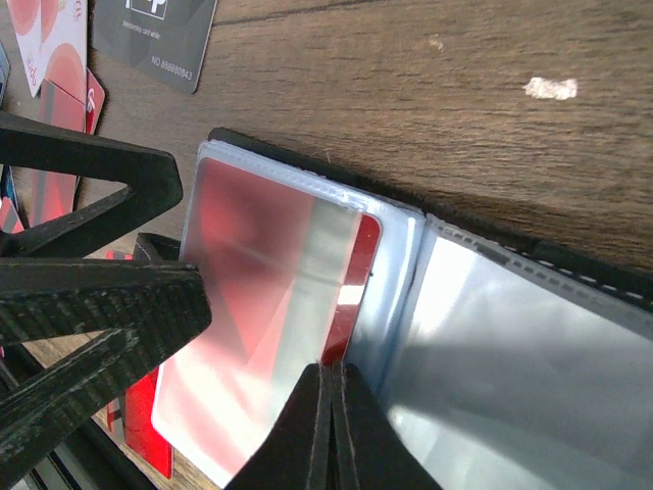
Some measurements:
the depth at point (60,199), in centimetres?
around 20.2 centimetres
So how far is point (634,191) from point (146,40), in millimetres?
around 161 millimetres
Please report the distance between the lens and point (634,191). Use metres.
around 0.064 metres
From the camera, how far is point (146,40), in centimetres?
around 14.9 centimetres
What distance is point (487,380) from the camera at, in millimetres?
around 69 millimetres
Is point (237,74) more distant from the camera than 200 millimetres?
no
